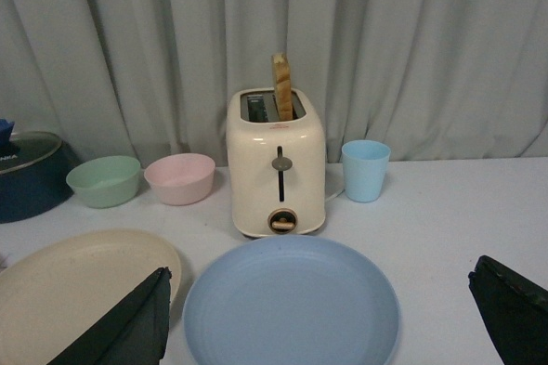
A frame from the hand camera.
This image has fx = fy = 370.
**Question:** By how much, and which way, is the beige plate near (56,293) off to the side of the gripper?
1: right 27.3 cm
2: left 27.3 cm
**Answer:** 2

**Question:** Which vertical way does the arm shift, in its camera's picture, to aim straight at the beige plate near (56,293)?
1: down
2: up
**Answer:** 1

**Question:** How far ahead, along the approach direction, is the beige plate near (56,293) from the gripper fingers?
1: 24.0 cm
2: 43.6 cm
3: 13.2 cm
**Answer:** 1

